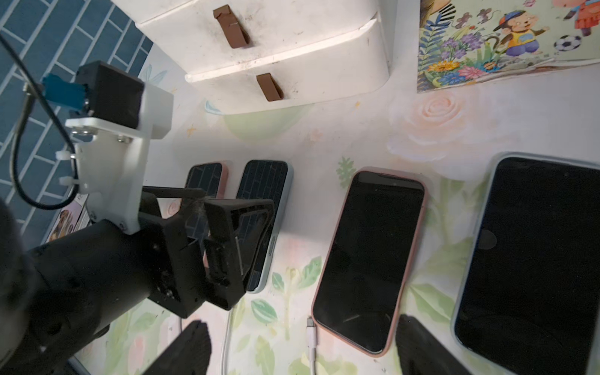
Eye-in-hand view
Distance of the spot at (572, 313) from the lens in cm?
17.2 cm
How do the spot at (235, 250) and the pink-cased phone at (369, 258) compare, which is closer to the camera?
The spot at (235, 250)
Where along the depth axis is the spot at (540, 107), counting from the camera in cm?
22.5 cm
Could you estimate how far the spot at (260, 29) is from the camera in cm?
25.3 cm
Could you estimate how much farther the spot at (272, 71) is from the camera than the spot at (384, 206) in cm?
4.8 cm
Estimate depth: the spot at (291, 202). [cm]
30.6 cm
